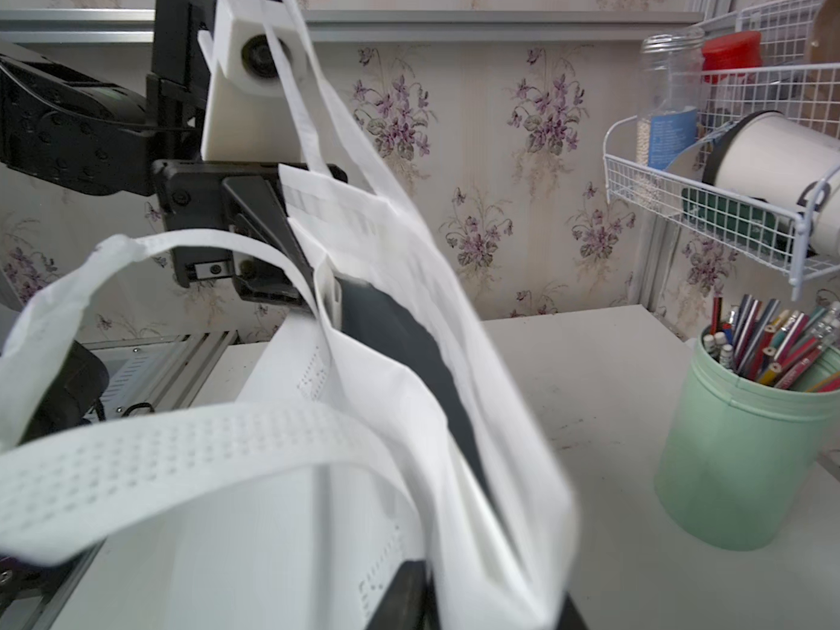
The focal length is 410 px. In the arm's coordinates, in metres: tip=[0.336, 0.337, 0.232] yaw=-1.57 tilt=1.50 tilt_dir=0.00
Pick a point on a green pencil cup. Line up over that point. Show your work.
Green pencil cup: at (744, 438)
Where the gripper would land: below the image
Offset right in the image ≈ 0.200 m
Offset up in the image ≈ 0.174 m
Image right, in the arm's axes = (cos(yaw), sin(yaw)) = (cos(-1.57), sin(-1.57)) = (0.001, -1.000)
Image up, in the arm's axes = (-sin(yaw), cos(yaw)) = (1.000, 0.001)
Move = offset right * image right + offset up * image up = 0.200 * (0.001, -1.000) + 0.174 * (1.000, 0.001) = (0.174, -0.200) m
Goal = tip + move = (0.336, 0.337) + (0.174, -0.200) = (0.510, 0.137) m
Distance to move = sqrt(0.174^2 + (-0.200)^2) = 0.265 m
Lined up already (within 0.02 m)? 0.265 >= 0.02, so no
